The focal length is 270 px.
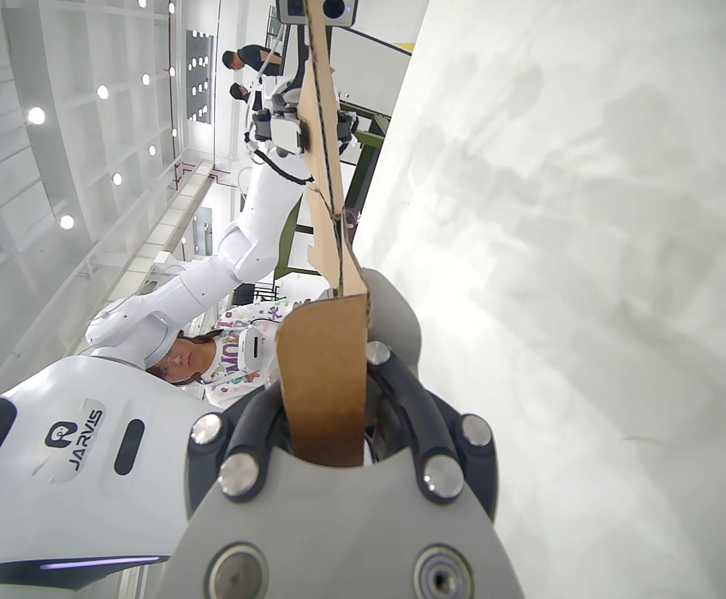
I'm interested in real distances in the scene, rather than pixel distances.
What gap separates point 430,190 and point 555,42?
0.224 metres

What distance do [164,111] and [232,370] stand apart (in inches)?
315.20

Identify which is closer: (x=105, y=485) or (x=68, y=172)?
(x=105, y=485)

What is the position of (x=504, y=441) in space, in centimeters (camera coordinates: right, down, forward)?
(15.1, 16.0, 26.5)

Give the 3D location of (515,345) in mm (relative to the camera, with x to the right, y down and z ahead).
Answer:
(158, 61, 264)

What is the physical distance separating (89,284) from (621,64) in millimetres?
6713

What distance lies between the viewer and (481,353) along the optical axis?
0.305m

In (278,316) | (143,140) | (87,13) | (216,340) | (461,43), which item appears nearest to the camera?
(461,43)

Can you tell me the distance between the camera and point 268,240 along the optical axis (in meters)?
0.485

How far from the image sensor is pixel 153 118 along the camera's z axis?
19.175 feet

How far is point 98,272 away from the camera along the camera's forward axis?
4849 mm

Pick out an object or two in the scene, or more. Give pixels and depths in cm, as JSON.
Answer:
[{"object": "carton", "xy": [323, 363], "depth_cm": 7.4}]

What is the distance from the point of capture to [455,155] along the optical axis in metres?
0.373

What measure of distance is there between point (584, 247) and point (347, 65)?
1609 mm

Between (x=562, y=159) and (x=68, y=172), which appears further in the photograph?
(x=68, y=172)

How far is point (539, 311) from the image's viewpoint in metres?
0.242

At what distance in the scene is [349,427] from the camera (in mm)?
82

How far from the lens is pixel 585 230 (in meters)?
0.207
